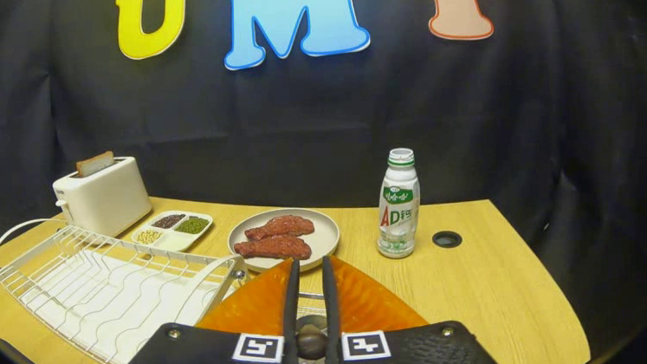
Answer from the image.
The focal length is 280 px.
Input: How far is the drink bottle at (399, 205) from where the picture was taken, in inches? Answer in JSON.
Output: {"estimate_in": 15.2}
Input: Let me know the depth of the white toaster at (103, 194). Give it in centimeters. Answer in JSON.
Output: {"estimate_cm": 47.1}
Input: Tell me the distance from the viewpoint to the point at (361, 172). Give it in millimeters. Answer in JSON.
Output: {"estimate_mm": 618}
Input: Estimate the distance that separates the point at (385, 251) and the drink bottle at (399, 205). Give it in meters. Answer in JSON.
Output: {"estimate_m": 0.101}
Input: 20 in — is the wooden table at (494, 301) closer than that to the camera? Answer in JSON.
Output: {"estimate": true}
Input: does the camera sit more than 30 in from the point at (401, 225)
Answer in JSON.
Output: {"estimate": false}
